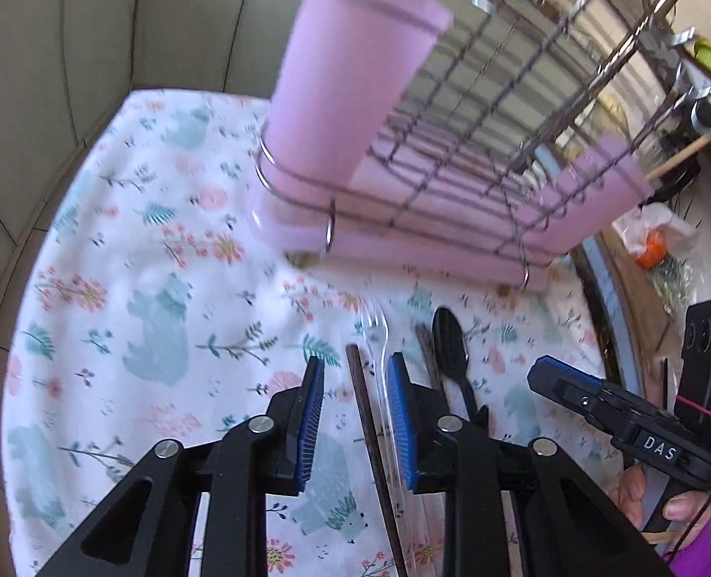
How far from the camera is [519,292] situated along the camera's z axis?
0.283 m

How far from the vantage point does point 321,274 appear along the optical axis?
0.205m

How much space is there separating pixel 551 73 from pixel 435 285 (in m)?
1.099

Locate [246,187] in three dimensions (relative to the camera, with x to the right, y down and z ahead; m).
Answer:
(-0.078, -0.072, 0.210)

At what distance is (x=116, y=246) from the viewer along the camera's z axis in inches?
6.03

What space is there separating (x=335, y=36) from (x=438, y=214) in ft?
0.432

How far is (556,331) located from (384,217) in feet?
0.740

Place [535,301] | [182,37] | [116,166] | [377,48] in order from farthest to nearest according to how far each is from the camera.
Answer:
[182,37]
[535,301]
[116,166]
[377,48]

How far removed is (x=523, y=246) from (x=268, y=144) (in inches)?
8.12

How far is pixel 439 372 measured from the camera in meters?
0.198

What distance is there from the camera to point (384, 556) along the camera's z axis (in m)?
0.131

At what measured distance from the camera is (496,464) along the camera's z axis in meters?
0.065

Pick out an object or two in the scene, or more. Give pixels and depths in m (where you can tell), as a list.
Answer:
- brown chopstick (362, 397): 0.174 m
- wire dish rack (484, 113)

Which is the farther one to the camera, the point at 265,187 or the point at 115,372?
the point at 265,187

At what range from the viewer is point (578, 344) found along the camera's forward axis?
28.0 cm

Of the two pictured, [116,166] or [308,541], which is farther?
[116,166]

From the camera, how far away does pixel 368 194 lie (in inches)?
6.80

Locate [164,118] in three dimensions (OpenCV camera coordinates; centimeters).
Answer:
(-16.1, -14.2, 20.4)
